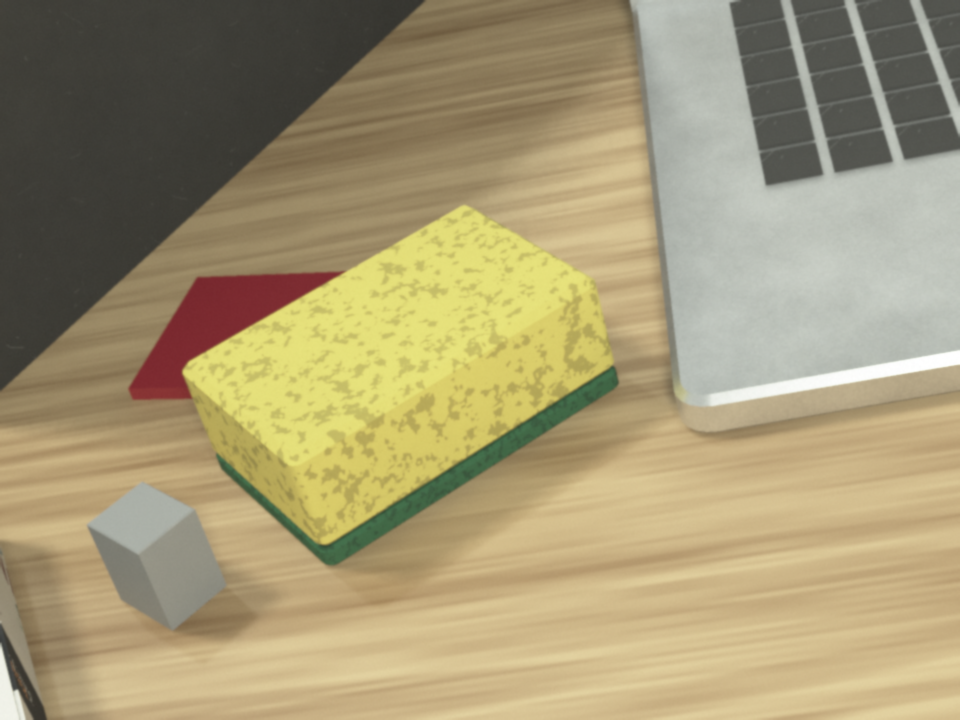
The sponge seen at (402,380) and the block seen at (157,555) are 7.1 centimetres apart.
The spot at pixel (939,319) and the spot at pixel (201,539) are 18.6 centimetres apart.
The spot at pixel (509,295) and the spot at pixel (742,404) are 6.3 centimetres apart.
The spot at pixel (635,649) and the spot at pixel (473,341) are 8.9 centimetres apart.
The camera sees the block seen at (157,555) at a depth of 46.0 centimetres.
